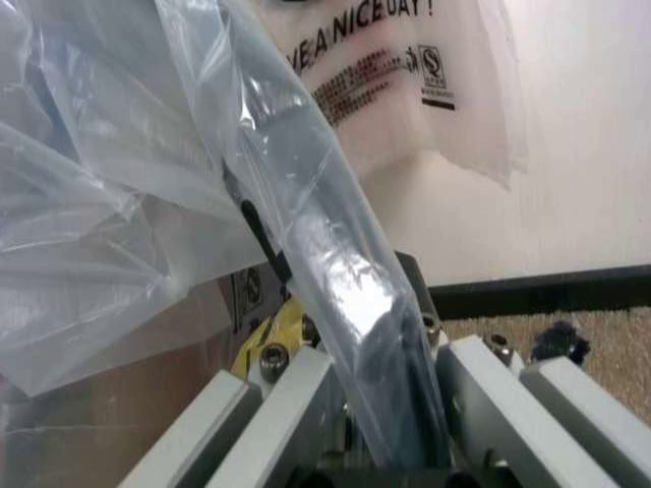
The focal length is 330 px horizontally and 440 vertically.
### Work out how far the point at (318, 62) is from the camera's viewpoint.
30.6cm

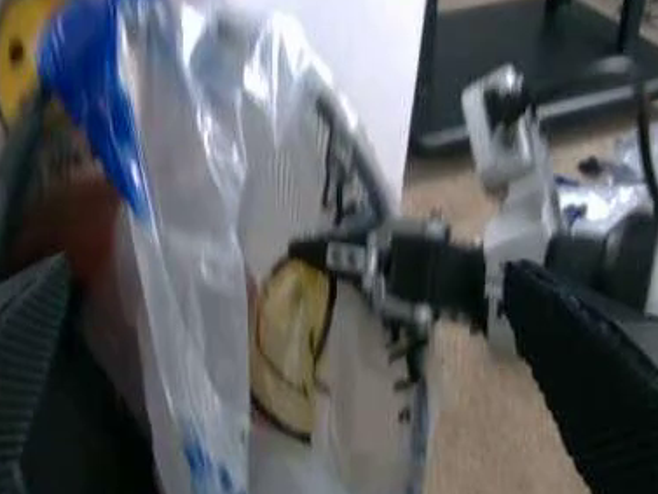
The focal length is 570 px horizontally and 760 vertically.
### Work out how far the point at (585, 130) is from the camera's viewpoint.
125.3cm

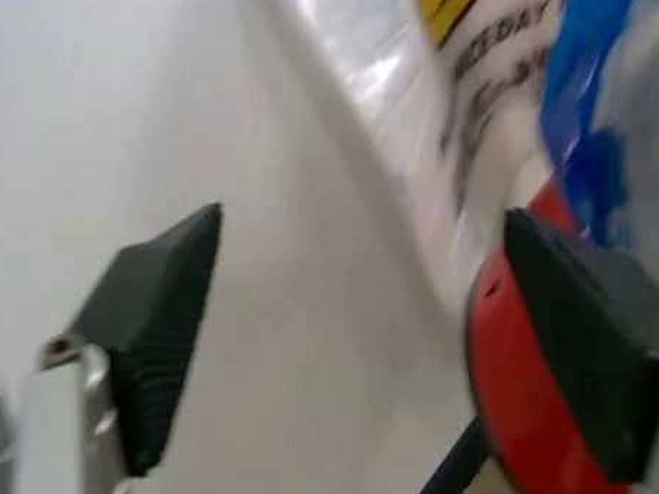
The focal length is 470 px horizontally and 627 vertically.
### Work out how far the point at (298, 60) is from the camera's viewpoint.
35.5cm

